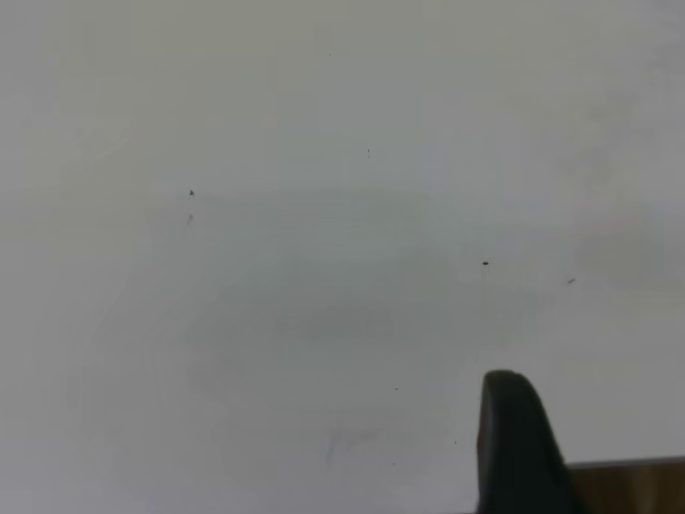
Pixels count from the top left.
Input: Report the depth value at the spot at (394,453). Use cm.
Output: 41
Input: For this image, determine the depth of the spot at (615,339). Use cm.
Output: 44
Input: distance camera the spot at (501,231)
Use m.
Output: 0.48
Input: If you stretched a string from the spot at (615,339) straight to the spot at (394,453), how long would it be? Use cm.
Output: 16
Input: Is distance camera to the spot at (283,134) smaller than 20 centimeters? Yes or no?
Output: No
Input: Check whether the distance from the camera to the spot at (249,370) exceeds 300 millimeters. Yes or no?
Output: Yes
